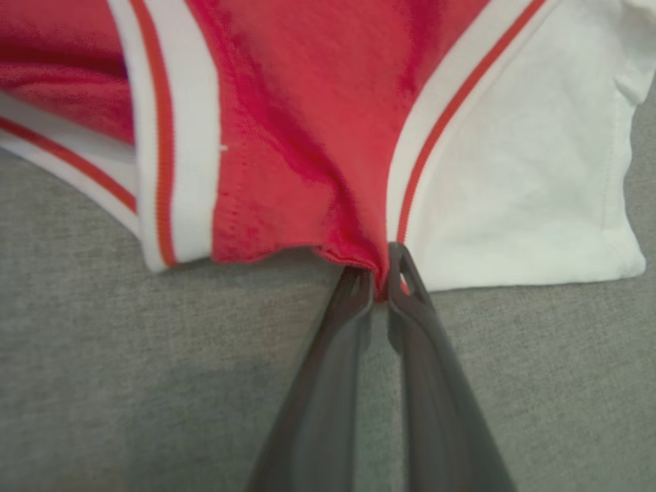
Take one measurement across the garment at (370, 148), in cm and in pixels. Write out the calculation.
Physical size: about 22.9 cm
Edges: (6, 148), (629, 148)
Apparent size = 629 - 6 = 623 px
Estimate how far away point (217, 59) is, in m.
0.082
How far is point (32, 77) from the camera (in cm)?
7.7
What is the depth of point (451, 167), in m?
0.118
